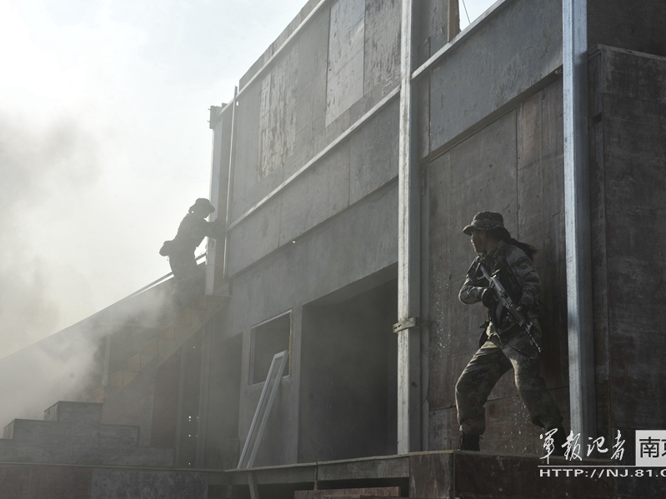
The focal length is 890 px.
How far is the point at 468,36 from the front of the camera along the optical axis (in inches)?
373

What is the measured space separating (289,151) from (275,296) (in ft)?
7.61

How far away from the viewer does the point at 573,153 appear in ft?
24.1

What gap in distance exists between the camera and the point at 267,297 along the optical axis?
14.3 metres

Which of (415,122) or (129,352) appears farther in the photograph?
(129,352)

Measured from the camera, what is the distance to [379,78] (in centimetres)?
1154

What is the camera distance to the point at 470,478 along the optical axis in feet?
19.2

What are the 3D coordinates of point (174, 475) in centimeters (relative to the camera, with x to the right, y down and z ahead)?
(-215, 306, 1213)

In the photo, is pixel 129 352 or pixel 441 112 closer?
pixel 441 112

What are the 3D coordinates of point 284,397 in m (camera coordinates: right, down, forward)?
(-0.71, 2.18, 13.14)

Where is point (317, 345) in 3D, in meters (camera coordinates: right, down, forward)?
(-0.22, 1.38, 12.83)

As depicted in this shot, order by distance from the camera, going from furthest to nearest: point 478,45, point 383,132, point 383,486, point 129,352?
point 129,352
point 383,132
point 478,45
point 383,486

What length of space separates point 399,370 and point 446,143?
2.51 meters

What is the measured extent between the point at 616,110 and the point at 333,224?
5.58 metres

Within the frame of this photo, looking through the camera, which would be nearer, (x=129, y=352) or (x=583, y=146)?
(x=583, y=146)

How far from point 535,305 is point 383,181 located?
411 centimetres

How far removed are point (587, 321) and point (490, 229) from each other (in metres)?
1.13

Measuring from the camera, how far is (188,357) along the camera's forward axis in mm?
16610

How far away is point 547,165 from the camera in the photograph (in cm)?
786

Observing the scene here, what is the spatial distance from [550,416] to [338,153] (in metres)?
6.44

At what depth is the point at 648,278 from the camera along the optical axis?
7.02 metres

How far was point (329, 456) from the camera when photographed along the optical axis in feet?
40.6

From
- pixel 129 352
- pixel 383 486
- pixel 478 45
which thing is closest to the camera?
pixel 383 486
